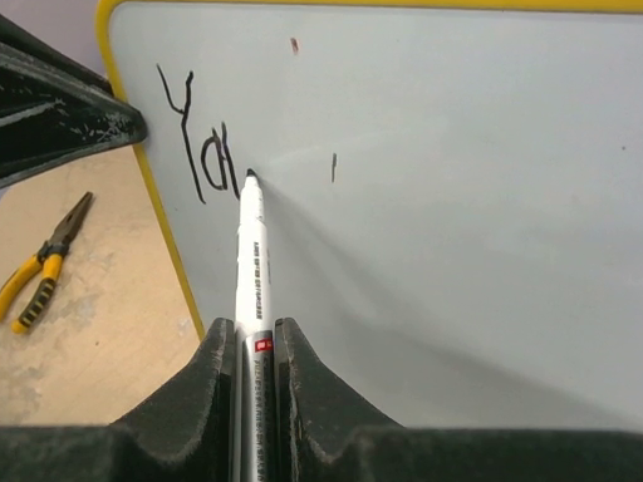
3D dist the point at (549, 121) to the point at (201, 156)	13 cm
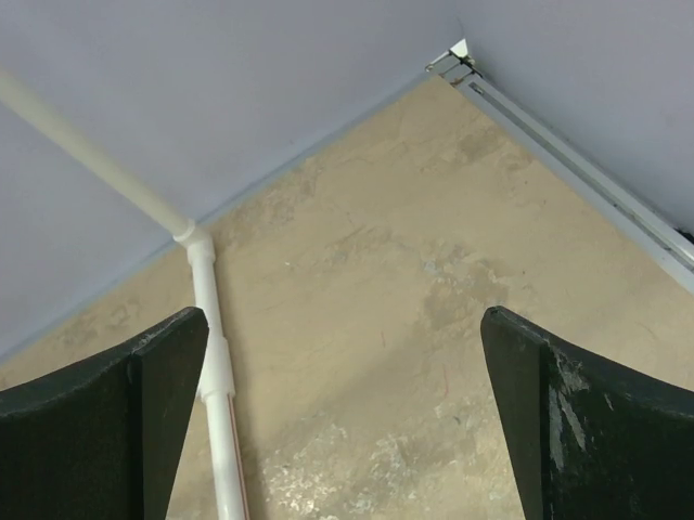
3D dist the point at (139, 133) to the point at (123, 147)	3 cm
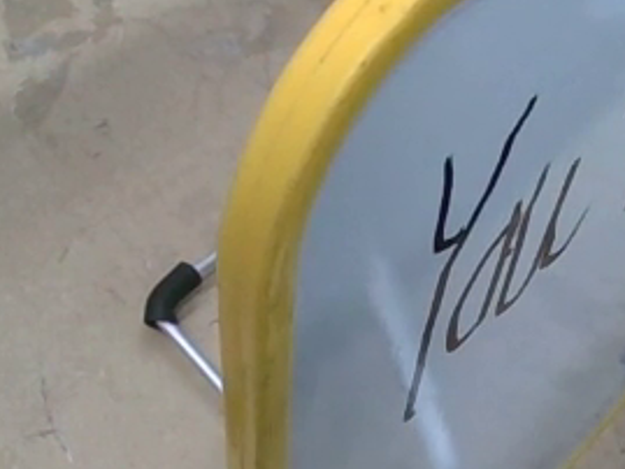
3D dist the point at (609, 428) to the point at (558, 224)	27 cm
